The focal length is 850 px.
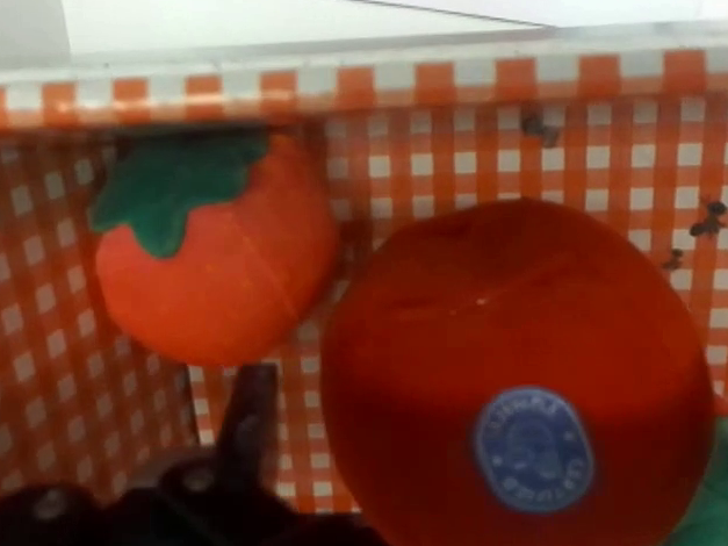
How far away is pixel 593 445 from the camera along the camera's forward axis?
15.4 cm

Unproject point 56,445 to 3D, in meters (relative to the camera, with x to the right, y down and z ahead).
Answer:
(-0.066, 0.037, 0.180)

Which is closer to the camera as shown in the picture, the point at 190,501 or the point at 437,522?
the point at 190,501

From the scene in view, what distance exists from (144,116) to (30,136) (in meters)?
0.023

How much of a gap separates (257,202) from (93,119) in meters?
0.058

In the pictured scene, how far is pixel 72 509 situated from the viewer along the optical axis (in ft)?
0.348

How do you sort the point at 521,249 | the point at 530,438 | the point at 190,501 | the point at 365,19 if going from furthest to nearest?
the point at 365,19 → the point at 521,249 → the point at 530,438 → the point at 190,501

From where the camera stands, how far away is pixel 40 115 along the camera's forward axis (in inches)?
4.74

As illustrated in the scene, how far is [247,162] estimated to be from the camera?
0.179m

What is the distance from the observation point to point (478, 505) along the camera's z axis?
157 mm

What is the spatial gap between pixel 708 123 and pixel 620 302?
0.219 feet

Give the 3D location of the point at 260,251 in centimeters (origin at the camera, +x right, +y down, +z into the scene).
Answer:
(-2.1, -0.4, 17.5)

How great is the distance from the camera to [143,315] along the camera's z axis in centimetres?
18.0

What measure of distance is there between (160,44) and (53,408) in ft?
0.773

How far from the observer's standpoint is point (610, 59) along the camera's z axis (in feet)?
0.368

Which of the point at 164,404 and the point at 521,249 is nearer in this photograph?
the point at 521,249

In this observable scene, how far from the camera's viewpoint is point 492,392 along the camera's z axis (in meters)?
0.154
